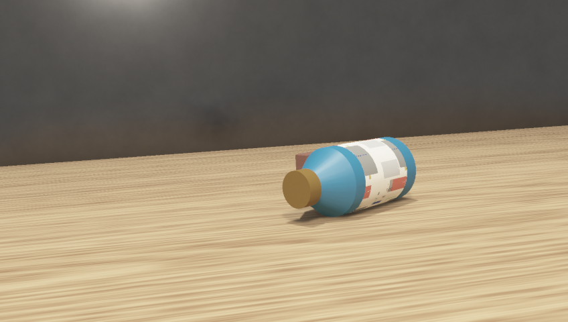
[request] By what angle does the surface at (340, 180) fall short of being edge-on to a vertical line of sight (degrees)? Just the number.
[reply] 11
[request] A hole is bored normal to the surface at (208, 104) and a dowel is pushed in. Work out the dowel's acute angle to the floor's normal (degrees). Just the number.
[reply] 90
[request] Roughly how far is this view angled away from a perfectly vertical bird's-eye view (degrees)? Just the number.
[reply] 83
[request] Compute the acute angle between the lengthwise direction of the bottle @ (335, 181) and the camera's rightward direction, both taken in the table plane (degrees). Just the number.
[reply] 46
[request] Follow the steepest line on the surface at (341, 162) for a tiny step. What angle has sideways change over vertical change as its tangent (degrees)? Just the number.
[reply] 36
